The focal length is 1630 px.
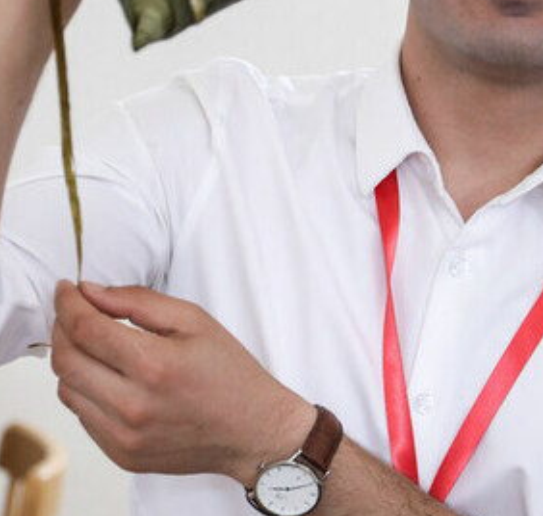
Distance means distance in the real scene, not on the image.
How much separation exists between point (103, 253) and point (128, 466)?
251 millimetres

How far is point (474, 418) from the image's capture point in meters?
1.26

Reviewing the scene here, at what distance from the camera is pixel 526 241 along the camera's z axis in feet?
4.36

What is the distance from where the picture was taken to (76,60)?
336 centimetres

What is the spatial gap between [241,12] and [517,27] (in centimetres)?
217

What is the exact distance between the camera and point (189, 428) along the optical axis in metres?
1.03

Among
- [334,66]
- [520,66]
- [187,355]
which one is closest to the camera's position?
[187,355]

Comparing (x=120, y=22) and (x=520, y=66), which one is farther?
(x=120, y=22)

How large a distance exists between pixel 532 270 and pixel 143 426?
441 mm

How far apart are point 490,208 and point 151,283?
0.29 metres

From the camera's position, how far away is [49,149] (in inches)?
52.3

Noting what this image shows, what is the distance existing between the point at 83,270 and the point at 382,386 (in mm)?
252

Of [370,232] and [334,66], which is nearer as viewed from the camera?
[370,232]

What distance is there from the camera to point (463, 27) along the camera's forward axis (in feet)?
4.09

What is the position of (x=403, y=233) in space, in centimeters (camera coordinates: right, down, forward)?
(11, -2, 133)

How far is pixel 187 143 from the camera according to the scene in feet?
4.39

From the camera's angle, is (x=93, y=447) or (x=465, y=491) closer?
(x=465, y=491)

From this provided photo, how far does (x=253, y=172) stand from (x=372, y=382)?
20 cm

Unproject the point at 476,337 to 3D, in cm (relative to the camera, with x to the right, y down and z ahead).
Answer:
(16, 6, 130)

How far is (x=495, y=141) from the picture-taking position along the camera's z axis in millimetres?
1338

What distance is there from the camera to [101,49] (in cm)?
336

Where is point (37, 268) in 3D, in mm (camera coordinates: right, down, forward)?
(-169, 8, 1181)

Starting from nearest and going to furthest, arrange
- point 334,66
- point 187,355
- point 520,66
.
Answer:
point 187,355, point 520,66, point 334,66
